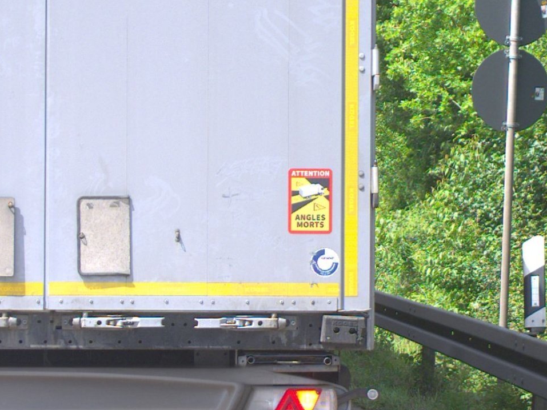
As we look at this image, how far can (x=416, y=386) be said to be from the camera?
607 inches

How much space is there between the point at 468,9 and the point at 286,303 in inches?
687

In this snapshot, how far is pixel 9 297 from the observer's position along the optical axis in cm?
740

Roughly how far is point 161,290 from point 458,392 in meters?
7.64

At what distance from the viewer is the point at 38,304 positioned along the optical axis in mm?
7386

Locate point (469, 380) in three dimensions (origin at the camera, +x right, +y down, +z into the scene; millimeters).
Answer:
(1501, 1332, 15058)

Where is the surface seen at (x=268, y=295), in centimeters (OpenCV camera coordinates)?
(-2, 34, 749)

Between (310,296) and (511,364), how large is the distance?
448 cm

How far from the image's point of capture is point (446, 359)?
1493cm

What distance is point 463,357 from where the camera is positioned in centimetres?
1338

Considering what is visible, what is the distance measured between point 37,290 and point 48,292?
44 millimetres

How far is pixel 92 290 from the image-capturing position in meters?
7.42

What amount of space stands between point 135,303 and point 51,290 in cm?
32

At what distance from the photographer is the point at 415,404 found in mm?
13941

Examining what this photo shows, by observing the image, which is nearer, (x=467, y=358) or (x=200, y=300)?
(x=200, y=300)

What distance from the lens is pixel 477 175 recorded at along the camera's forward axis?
2449cm

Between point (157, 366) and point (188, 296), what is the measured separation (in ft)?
12.2

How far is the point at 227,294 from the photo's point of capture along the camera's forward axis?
7.47m

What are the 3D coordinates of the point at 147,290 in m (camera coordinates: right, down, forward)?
(-0.48, 0.32, 7.45)
